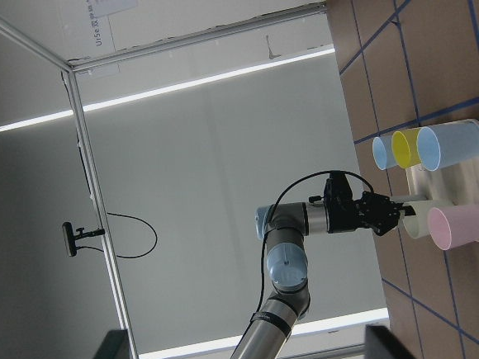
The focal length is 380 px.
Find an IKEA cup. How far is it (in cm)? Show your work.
Pixel: (444, 144)
Opposite edges: (446, 124), (453, 164)
Span in pixels = √((453 − 446)² + (164 − 124)²) = 41 px
True span ≈ 6.8 cm
Depth = focal length × true span / span in pixels = 380 × 6.8 / 41 = 63.0 cm
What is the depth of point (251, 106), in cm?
222.8
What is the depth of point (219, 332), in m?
2.346
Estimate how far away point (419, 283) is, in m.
1.029
